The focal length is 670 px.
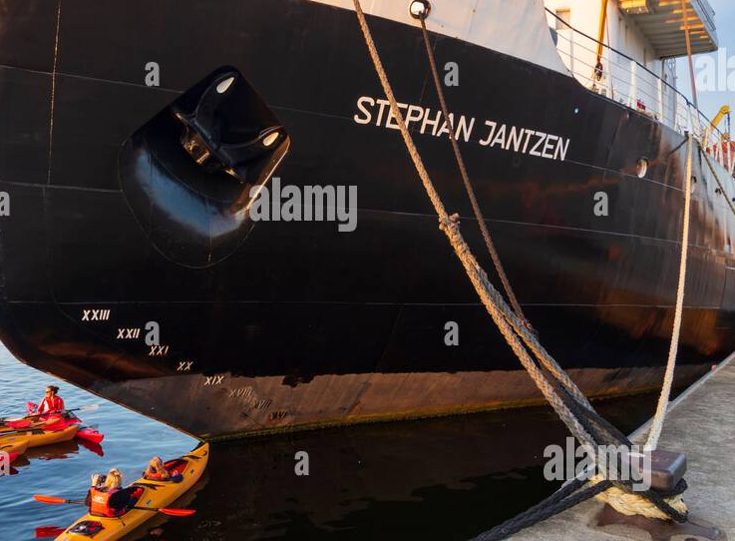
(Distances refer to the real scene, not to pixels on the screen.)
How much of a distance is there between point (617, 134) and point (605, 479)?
6.72 m

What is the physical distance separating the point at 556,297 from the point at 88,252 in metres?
6.63

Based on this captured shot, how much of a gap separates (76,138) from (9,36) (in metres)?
1.08

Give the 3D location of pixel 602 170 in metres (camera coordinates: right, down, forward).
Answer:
(3.42, -1.48, 10.20)

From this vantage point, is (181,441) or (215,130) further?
(181,441)

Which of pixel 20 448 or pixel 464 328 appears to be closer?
pixel 464 328

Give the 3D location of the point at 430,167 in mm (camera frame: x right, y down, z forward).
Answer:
(735, -1243, 8125)

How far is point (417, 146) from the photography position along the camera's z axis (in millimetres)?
7957

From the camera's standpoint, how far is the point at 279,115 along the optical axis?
7030mm

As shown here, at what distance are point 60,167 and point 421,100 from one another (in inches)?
160

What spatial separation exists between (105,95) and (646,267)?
9.21 meters

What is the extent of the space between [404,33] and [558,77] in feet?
8.55

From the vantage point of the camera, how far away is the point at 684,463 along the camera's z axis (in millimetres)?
4928

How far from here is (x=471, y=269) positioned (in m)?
5.56

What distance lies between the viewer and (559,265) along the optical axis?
9900 millimetres

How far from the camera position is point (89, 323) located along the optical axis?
682 cm

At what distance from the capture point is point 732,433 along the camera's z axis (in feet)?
25.0

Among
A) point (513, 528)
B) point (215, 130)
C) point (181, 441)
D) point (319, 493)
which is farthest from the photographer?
point (181, 441)

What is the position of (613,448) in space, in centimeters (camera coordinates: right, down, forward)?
(172, 125, 496)

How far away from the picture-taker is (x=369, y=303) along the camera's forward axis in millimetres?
8345

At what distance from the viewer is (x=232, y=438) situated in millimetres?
8855

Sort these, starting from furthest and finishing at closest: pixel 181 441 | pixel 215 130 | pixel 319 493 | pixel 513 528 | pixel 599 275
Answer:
pixel 181 441 → pixel 599 275 → pixel 319 493 → pixel 215 130 → pixel 513 528
